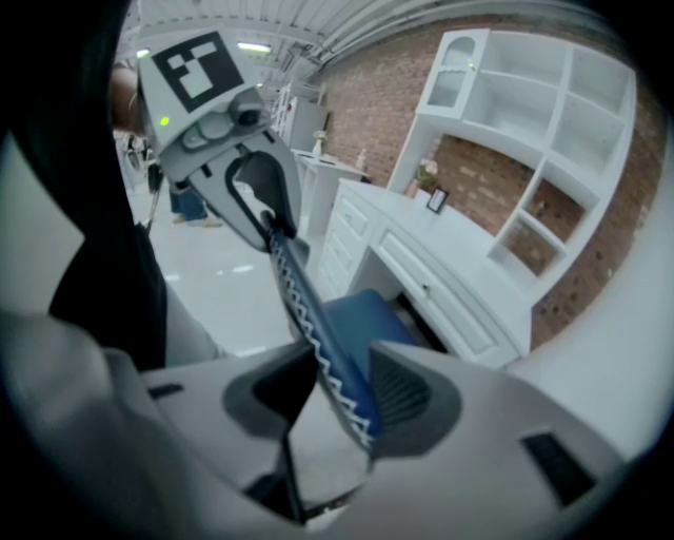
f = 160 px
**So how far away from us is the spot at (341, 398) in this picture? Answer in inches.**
3.1 inches.

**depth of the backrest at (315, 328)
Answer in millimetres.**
102 millimetres.

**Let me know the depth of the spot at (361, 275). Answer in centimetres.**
80.6 centimetres.

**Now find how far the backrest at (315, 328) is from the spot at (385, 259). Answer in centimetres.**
52.2 centimetres.

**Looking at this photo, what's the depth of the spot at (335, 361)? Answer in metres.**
0.092 metres.

